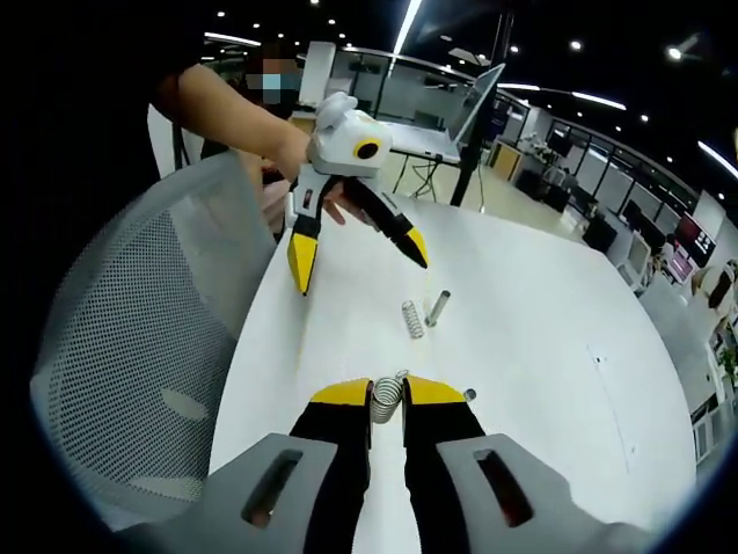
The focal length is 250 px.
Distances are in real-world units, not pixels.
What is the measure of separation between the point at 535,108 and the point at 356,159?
21.563 ft

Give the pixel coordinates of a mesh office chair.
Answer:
[139,381]

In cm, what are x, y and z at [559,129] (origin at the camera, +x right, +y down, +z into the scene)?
(437.8, -343.9, 361.8)

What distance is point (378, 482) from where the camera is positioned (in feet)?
0.53

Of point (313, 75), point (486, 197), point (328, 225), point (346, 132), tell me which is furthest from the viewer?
point (313, 75)

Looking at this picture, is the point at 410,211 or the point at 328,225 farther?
the point at 410,211

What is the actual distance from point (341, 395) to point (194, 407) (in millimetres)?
208

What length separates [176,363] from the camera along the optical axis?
17.6 cm

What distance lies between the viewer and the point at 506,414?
22.4 cm

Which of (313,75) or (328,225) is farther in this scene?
(313,75)

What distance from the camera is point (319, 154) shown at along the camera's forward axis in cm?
21.2

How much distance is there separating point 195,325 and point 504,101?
21.263 ft

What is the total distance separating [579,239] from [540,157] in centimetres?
190.4

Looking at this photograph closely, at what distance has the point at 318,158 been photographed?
0.706 ft

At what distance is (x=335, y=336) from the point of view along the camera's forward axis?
0.28 meters

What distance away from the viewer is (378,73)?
12.774 feet

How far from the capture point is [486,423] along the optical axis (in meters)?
0.22

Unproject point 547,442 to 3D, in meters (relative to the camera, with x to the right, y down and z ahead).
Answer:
(0.218, 0.208, 0.191)
